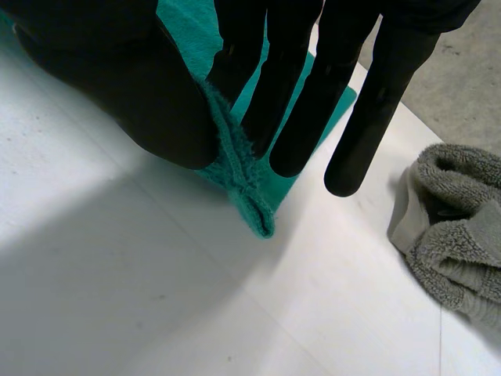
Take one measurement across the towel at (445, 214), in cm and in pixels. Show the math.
Physical size: about 13.1 cm
Edge pixels: (445, 144), (445, 306)
Size in the image = 306 - 144 = 162 px
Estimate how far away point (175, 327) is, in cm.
13.1
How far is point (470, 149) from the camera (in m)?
0.25
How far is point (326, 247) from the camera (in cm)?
20.7
